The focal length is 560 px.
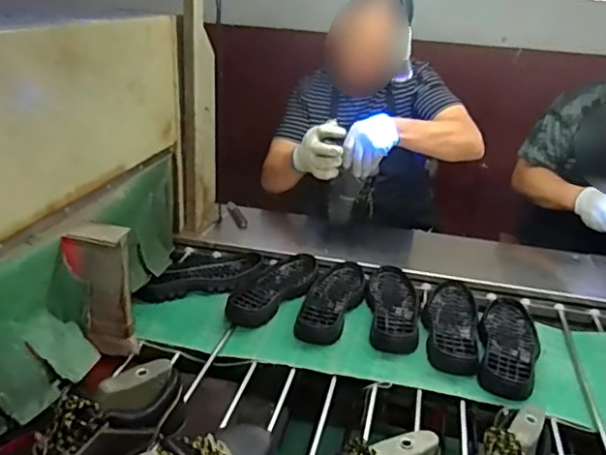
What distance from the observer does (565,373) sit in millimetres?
992

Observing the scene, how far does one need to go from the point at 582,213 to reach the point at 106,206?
3.613 feet

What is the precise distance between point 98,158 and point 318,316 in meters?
0.479

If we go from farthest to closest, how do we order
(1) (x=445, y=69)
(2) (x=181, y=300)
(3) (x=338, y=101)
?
(1) (x=445, y=69) > (3) (x=338, y=101) > (2) (x=181, y=300)

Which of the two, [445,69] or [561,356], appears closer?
[561,356]

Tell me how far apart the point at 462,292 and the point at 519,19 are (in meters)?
1.601

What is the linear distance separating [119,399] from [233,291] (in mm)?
428

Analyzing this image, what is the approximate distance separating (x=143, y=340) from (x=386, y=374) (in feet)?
1.390

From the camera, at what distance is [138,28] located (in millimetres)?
1003

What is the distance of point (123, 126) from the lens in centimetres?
100.0

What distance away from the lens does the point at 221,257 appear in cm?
128.5

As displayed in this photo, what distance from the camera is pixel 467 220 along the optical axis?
2.519 metres

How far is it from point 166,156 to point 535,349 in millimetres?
836

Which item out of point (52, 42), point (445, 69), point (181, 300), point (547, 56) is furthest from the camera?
point (445, 69)

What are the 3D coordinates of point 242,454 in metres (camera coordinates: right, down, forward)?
(-0.077, 0.287, 0.710)

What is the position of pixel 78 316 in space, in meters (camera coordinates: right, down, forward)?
(-0.352, 0.139, 0.882)

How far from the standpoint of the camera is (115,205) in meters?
0.999

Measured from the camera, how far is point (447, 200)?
2.552 meters

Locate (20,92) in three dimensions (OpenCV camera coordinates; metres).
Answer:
(-0.377, -0.180, 0.749)

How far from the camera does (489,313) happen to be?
1122mm

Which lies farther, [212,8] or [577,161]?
[577,161]

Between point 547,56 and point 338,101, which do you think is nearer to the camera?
point 338,101

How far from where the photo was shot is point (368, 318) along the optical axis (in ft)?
3.605
